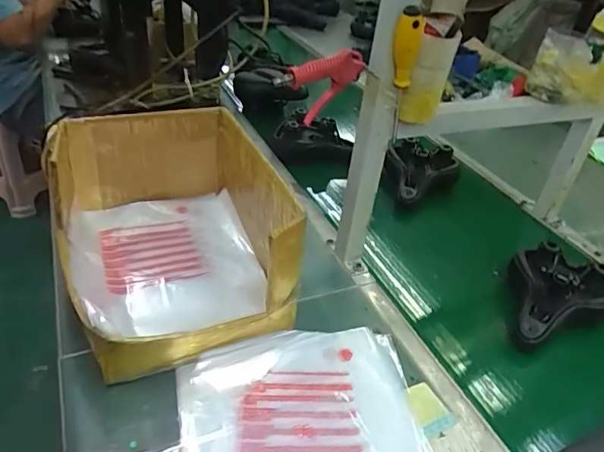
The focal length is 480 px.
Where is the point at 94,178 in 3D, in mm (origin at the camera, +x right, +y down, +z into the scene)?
(-394, -90, 916)

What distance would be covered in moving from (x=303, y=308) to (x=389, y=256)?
22.7 cm

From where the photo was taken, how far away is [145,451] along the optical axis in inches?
23.59

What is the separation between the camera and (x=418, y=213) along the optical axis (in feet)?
3.626

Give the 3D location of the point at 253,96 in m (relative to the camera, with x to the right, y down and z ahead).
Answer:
(-0.139, -0.369, 1.375)

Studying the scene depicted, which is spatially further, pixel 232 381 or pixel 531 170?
pixel 531 170

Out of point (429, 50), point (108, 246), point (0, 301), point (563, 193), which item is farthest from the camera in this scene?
point (0, 301)

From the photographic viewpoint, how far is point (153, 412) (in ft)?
2.145

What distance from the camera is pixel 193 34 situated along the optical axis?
4.766 ft

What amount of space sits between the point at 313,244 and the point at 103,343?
45.4cm

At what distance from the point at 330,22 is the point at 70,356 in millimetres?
1561

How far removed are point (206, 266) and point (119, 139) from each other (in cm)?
28.4

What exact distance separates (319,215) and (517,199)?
51.1 centimetres

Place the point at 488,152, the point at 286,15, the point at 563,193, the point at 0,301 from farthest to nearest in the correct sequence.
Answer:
1. the point at 286,15
2. the point at 0,301
3. the point at 488,152
4. the point at 563,193

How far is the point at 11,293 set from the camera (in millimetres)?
1566

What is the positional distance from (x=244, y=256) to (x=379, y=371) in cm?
31.6

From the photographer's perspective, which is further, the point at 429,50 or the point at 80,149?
the point at 80,149

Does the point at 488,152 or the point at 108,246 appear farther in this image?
the point at 488,152

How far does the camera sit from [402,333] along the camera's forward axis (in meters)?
0.801

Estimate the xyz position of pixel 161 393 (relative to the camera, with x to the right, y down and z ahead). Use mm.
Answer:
(-198, 236, 680)

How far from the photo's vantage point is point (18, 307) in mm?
1528

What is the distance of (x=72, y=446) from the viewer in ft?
2.010

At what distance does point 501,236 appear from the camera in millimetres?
1149
